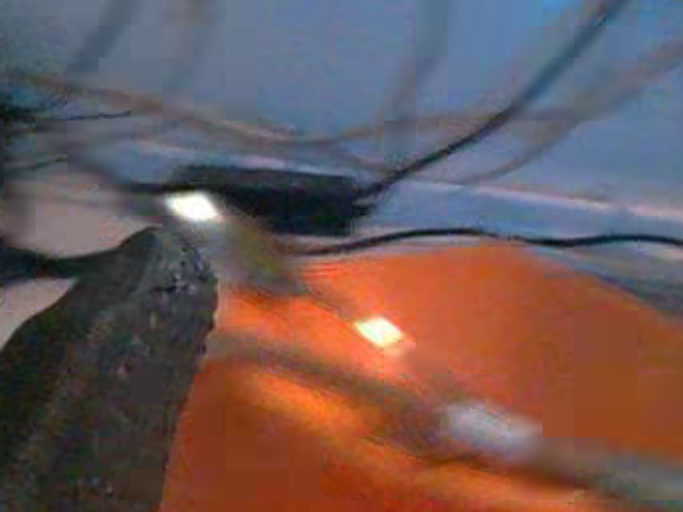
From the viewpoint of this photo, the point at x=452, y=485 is 21.8 centimeters away.
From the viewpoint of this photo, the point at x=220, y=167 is 58.5 centimeters away.
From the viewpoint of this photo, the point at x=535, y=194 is 58.5 centimeters away.
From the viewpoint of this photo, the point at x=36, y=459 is 6.3 centimeters away.
